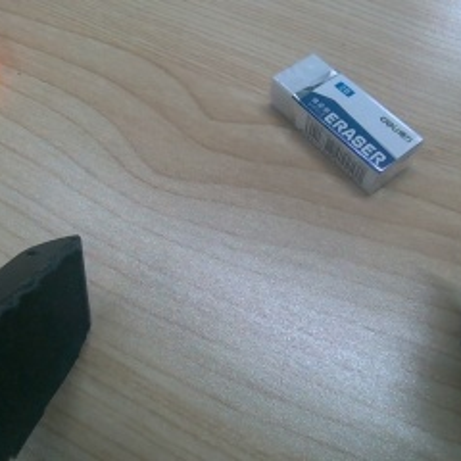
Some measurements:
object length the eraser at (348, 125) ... 1.7 inches
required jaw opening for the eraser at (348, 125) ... 0.8 inches
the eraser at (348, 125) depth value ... 4.4 inches
